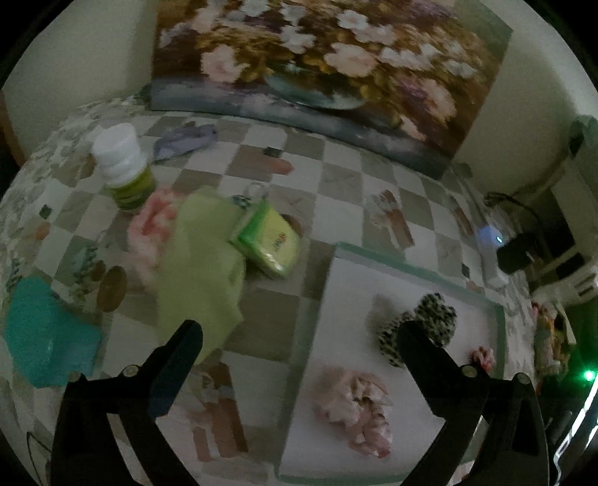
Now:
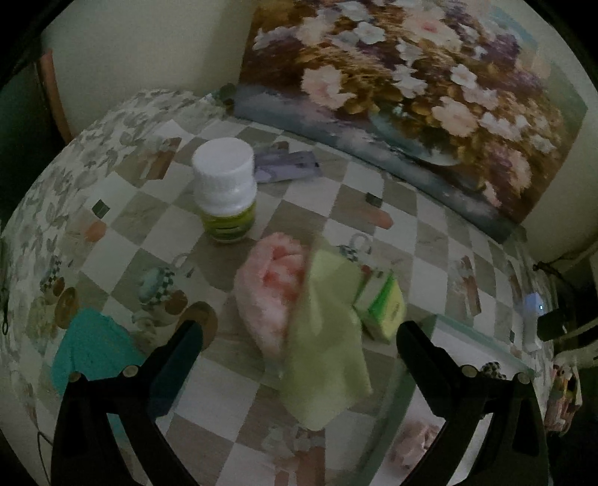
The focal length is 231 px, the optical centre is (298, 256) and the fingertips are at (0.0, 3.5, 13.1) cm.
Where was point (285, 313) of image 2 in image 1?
[158, 253]
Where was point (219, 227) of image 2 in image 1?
[121, 198]
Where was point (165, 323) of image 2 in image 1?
[91, 290]
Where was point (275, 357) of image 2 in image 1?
[153, 292]
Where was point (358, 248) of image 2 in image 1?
[252, 195]
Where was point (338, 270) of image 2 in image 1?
[213, 210]
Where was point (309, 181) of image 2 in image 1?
[209, 148]
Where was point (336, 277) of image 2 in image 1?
[211, 216]
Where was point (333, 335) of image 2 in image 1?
[200, 266]
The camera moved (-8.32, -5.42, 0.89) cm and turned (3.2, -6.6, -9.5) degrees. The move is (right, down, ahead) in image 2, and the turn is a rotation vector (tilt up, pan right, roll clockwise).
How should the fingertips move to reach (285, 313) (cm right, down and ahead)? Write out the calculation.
In image 1: (158, 253)
Lens distortion: too large to triangulate
Estimated depth: about 16.4 cm
Right of the camera = (x - centre x) * depth / focal length = (285 - 298) * 16.4 / 231 = -0.9 cm
Down from the camera = (y - centre y) * depth / focal length = (313 - 256) * 16.4 / 231 = 4.0 cm
From the fingertips = (right, down, depth) - fingertips = (-0.9, 4.0, 16.4) - (0.0, 3.5, 13.1) = (-0.9, 0.5, 3.3) cm
Between the fingers? no
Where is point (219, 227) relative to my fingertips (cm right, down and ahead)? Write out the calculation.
In image 1: (121, 198)
Lens distortion: too large to triangulate
Estimated depth: about 21.0 cm
Right of the camera: about -7.5 cm
Down from the camera: about -2.8 cm
From the fingertips = (right, down, depth) - fingertips = (-7.5, -2.8, 21.0) - (0.0, 3.5, 13.1) = (-7.5, -6.3, 7.9) cm
Between the fingers? no
